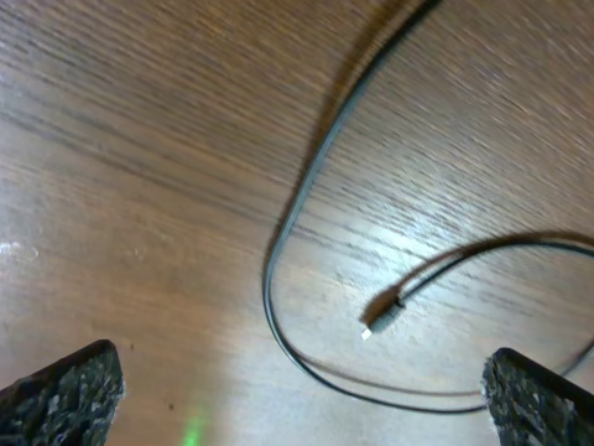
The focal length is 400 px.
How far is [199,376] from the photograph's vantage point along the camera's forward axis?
0.227m

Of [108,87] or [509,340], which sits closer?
[108,87]

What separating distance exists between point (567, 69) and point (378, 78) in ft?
0.183

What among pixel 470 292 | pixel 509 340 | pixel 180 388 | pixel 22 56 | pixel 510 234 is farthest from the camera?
pixel 180 388

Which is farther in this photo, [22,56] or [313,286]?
[313,286]

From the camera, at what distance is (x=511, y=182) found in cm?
14.0

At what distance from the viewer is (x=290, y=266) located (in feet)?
0.553

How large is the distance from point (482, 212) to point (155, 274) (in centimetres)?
13.4

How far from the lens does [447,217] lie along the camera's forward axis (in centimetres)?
15.1

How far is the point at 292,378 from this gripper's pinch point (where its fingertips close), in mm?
147

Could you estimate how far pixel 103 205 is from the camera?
0.147 meters

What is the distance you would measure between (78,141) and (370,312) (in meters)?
0.139

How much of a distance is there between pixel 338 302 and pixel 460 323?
0.215ft

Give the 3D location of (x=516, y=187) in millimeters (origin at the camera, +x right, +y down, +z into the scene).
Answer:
(79, -13, 141)

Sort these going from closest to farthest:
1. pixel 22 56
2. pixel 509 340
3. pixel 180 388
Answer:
pixel 22 56
pixel 509 340
pixel 180 388

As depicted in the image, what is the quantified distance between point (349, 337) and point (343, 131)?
11.6 cm

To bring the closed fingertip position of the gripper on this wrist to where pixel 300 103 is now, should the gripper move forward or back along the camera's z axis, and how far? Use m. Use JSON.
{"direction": "forward", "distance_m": 0.026}

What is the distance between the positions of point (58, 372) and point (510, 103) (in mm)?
135

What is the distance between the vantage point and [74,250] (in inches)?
6.36

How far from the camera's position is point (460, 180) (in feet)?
0.457

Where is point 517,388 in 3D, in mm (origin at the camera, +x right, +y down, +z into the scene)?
(47, 35, 82)

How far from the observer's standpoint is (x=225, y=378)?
23.0 cm

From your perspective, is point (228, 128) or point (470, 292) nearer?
point (228, 128)

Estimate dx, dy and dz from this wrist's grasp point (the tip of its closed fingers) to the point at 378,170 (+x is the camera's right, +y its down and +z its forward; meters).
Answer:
(0.025, -0.052, 0.042)

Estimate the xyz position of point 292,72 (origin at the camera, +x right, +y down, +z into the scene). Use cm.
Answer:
(-0.1, -4.3, 11.5)

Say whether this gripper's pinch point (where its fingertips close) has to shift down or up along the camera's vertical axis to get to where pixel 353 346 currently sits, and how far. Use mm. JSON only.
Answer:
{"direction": "down", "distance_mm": 31}

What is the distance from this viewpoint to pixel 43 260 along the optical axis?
0.542ft
